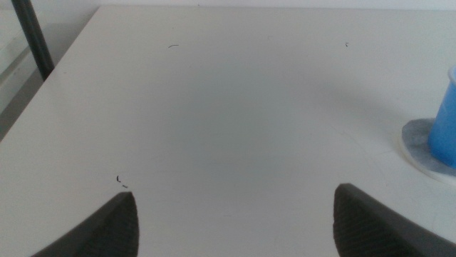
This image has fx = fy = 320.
Operator: What direction, left or right, puts the gripper in line with the dark post seen at column 32, row 39?
(A) right (B) left
Robot: B
Operator: In the gripper's own frame, where vertically is the dark post seen at column 32, row 39 compared with the gripper's line of pointing?
(A) down 1.4 inches (B) up 1.4 inches
Robot: B
